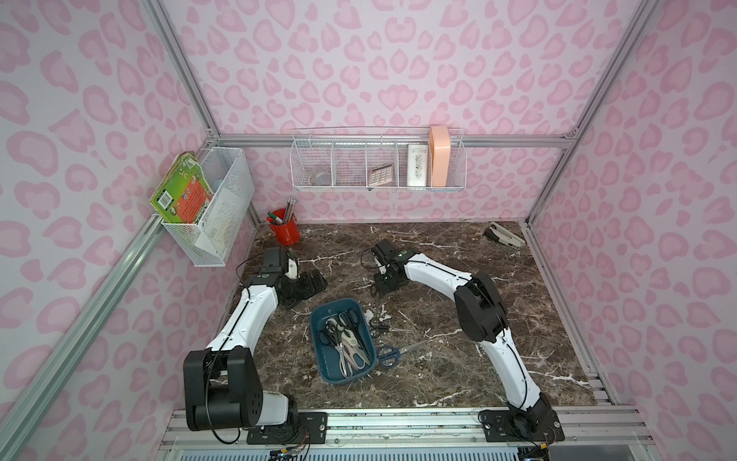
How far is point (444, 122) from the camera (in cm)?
95.1
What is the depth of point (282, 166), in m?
1.066
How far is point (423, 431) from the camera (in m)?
0.752
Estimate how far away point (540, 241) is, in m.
1.222
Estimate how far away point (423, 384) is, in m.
0.820
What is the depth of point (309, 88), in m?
0.871
